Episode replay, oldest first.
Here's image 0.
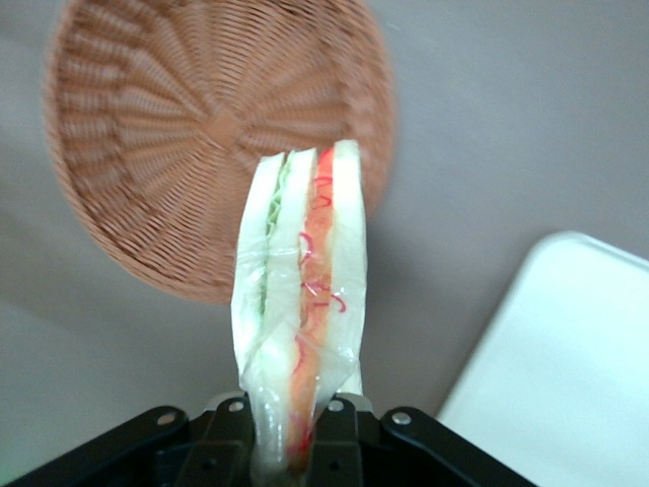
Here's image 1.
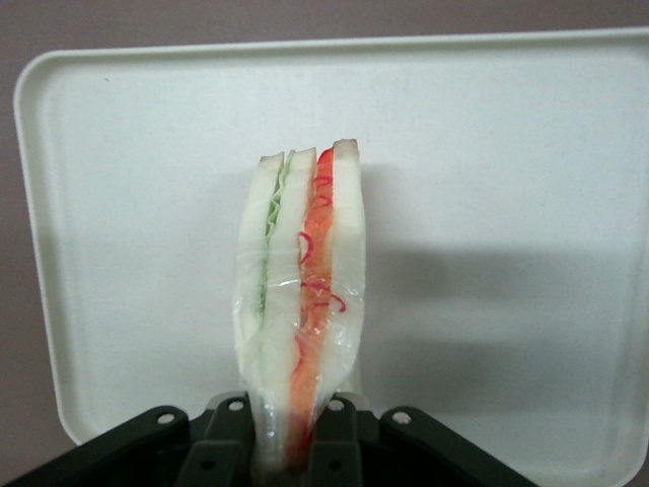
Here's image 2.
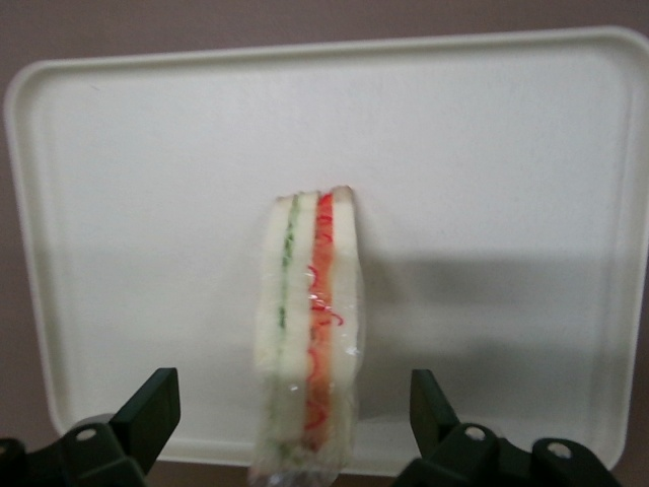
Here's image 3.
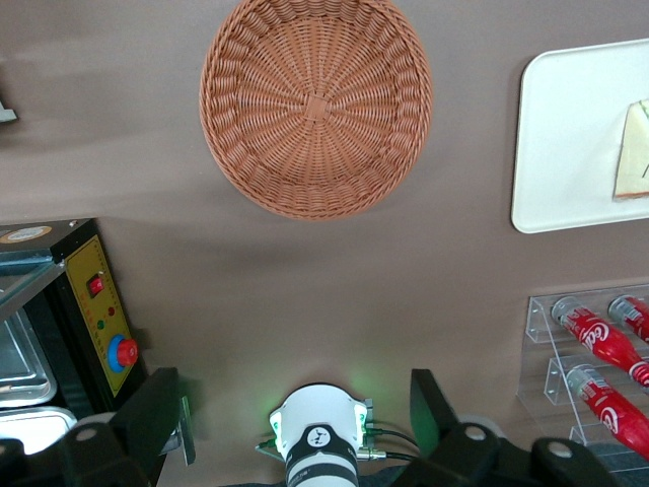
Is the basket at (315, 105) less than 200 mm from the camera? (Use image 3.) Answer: No.
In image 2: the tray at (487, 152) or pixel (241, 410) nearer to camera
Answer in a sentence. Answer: It's the tray at (487, 152).
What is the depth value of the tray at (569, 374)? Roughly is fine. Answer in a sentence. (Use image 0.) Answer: Its depth is about 355 mm.
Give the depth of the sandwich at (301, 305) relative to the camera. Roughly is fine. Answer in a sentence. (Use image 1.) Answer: The sandwich at (301, 305) sits about 137 mm away.
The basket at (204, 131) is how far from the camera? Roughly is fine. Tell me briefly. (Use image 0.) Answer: Close to 350 mm.
